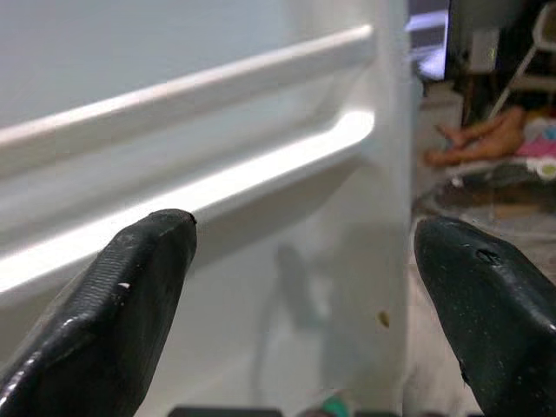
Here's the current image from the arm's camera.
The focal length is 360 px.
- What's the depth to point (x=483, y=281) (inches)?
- It's 2.8 in away.
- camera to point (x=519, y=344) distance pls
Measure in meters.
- Estimated at 0.062 m.
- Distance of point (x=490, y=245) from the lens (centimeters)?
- I'd estimate 7.5 cm.
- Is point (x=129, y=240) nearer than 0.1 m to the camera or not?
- yes
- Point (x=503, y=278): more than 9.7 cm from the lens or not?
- no
